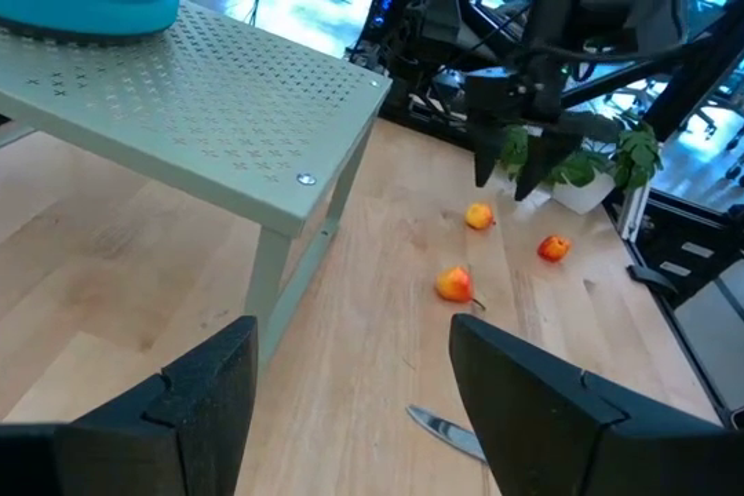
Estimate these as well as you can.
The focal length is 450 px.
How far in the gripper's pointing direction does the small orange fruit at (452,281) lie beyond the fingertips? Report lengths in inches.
roughly 10.8 in
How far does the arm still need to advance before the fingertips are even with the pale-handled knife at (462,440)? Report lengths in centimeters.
roughly 14.5 cm
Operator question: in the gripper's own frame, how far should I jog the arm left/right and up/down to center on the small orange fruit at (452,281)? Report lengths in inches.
right by 4.6 in, down by 4.2 in
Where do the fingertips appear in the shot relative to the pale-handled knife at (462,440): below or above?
above
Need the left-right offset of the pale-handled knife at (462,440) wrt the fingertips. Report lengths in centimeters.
right by 9.3 cm
